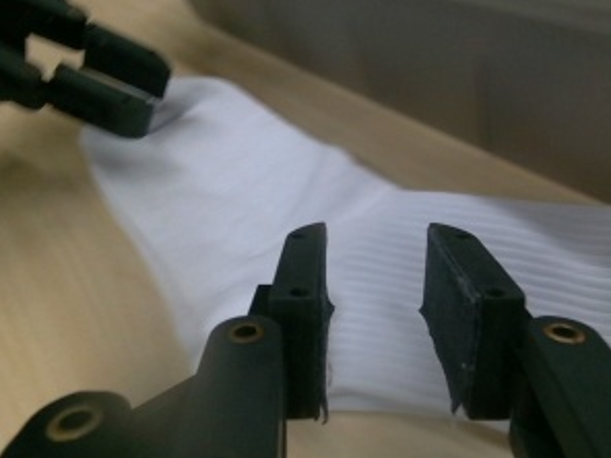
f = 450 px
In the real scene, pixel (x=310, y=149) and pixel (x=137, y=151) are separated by 0.094 m, point to point.
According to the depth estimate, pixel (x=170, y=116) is 0.243 m from the camera.
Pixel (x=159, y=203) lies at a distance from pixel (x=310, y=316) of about 0.156 m.
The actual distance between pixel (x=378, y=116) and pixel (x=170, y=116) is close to 0.113 m.
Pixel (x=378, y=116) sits 0.199 m from the camera.
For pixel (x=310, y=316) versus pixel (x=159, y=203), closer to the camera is pixel (x=310, y=316).
